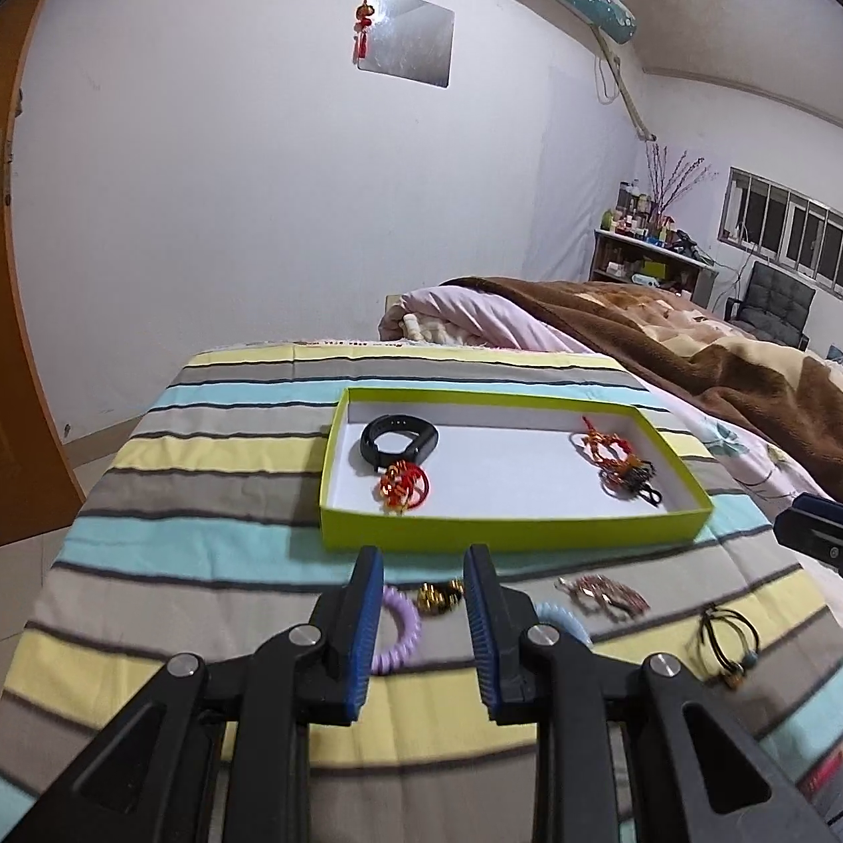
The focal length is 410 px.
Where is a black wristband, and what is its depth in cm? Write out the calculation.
Location: (421, 446)
Edge pixels: (359, 447), (437, 432)
Size in the image = √((437 - 359)² + (447 - 432)²) = 79 px
Actual size ≈ 6.1 cm
Depth = focal length · actual size / size in the image = 410 · 6.1 / 79 = 31.7 cm
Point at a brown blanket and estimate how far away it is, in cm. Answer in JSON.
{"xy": [768, 388], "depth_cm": 55.2}
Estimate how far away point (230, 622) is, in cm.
18.5
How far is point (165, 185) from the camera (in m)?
0.785
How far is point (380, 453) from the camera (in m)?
0.286
